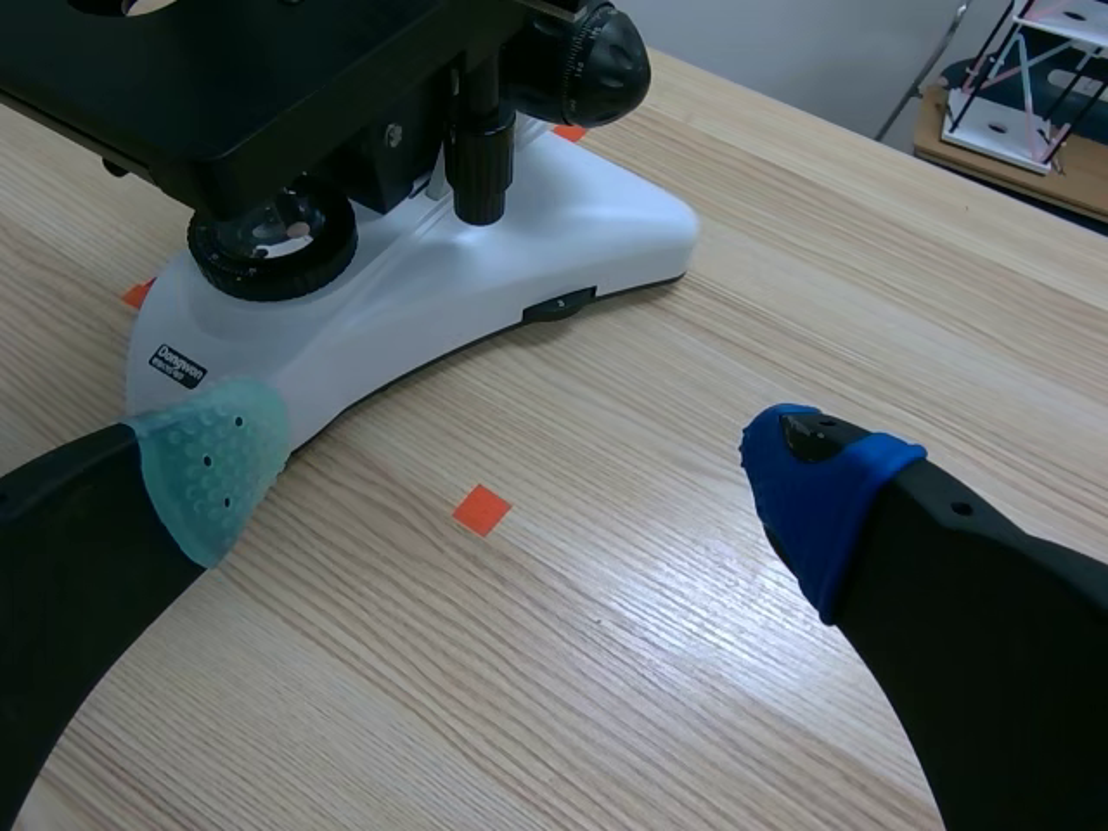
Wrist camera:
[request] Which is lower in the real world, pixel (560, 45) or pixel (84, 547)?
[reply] pixel (560, 45)
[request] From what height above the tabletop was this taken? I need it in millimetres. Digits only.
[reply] 288
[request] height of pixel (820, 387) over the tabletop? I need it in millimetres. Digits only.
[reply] 0
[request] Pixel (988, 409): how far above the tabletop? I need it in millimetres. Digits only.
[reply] 0
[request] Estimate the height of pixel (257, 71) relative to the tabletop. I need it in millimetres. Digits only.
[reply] 187
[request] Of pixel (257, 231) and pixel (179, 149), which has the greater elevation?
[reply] pixel (179, 149)
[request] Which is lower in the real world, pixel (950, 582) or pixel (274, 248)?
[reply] pixel (274, 248)
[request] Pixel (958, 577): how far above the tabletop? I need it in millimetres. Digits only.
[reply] 217
